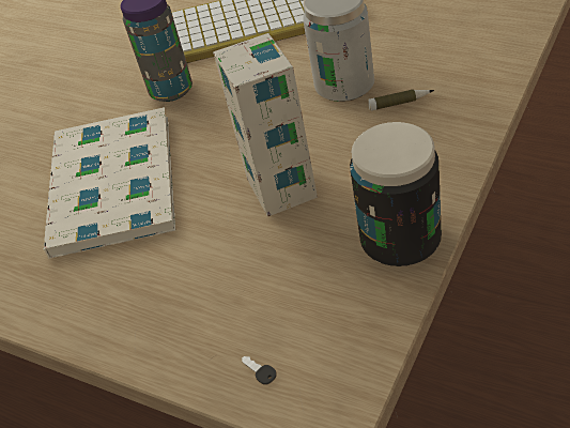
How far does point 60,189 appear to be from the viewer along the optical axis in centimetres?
97.5

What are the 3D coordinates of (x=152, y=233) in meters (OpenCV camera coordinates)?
(-0.150, 0.022, 0.920)

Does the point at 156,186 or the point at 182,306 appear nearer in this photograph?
the point at 182,306

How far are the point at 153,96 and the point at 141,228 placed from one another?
0.821 feet

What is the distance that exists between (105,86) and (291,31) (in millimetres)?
275

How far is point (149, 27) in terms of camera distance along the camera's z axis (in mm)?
1007

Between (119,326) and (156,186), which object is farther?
(156,186)

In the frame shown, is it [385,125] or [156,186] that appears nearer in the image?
[385,125]

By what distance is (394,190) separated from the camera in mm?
748

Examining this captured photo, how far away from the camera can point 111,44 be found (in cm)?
122.1

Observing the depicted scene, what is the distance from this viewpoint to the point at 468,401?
1496mm

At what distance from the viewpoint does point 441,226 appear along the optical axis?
0.831 m

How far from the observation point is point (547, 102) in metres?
2.051

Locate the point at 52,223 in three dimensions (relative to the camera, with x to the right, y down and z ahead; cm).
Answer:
(-26.6, 1.0, 93.6)

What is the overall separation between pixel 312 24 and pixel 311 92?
116 mm

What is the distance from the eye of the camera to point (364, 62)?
3.277 feet

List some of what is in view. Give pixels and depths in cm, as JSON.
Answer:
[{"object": "box", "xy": [267, 122], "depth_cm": 82.4}, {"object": "key", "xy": [261, 370], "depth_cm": 76.4}, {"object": "jar", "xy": [397, 193], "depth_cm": 74.7}, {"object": "marker", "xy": [397, 98], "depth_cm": 100.2}]

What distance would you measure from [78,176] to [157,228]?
0.143 metres
